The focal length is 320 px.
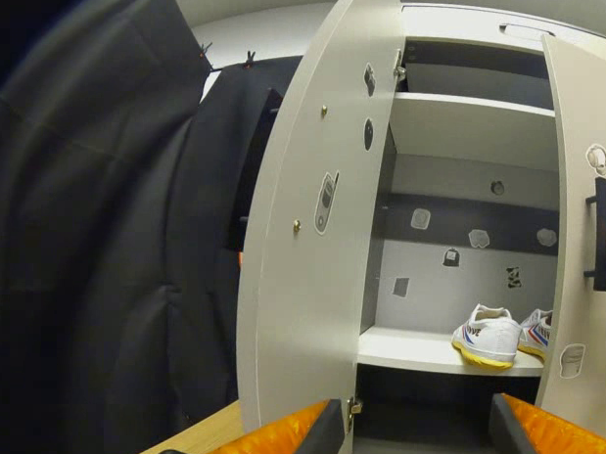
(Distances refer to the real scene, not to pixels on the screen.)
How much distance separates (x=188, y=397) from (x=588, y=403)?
111.5cm

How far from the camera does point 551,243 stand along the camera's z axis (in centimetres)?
55.2

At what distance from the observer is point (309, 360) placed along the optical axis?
0.26m

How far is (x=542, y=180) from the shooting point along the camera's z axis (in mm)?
575

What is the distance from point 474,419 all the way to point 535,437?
1.945 ft

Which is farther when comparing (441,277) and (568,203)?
(441,277)

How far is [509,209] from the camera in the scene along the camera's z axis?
0.60m

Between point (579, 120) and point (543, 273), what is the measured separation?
454 mm

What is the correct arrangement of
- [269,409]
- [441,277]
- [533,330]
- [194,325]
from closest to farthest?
[269,409], [533,330], [441,277], [194,325]

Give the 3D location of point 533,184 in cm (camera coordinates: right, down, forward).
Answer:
(52.3, -13.2, 58.3)

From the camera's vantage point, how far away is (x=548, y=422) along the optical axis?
7.3 centimetres

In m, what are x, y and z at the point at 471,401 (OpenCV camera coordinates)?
(0.352, 0.457, 0.531)

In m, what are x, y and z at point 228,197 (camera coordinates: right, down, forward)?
(-0.260, -0.116, 1.055)

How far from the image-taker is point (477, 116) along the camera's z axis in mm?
471

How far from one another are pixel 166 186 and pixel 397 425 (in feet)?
3.27

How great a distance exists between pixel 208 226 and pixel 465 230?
796 mm

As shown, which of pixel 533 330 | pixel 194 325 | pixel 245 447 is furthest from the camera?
pixel 194 325

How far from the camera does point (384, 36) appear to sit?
362 millimetres

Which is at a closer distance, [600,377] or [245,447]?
[245,447]

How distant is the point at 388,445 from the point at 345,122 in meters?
0.57

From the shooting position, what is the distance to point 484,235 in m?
0.61

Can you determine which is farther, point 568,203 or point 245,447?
point 568,203

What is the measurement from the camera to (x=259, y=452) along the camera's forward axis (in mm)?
89
